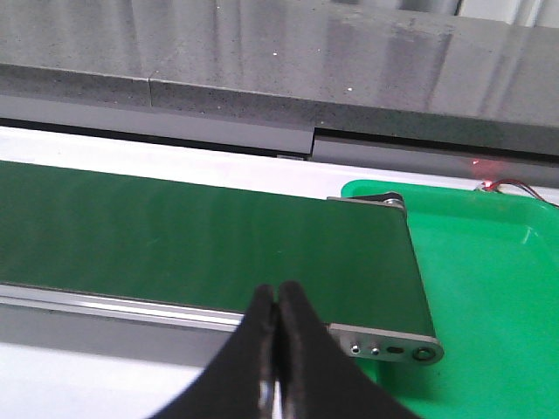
(1) Tell me how far into the scene the spot at pixel <446, 181> sits, measured from the camera. No need to be exact.
Solution: The spot at pixel <446, 181> sits about 61cm away.
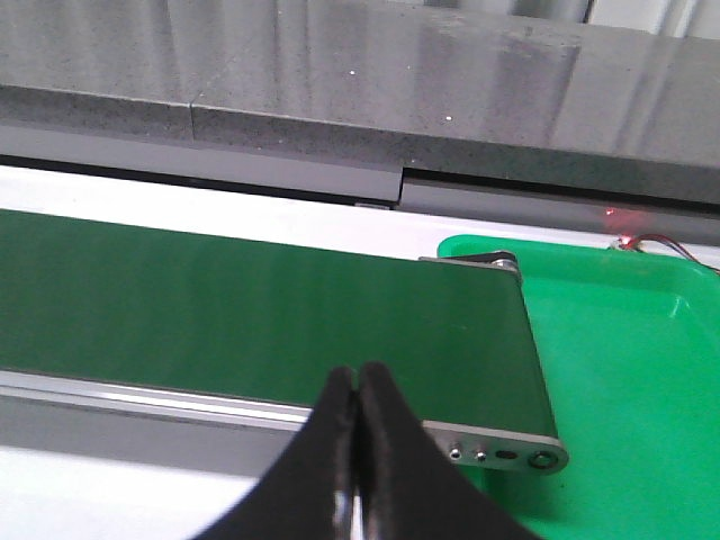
(2) Tell me how far into the scene the green tray at pixel <630, 371> sits, measured from the camera. No need to be exact.
Solution: The green tray at pixel <630, 371> sits about 45cm away.
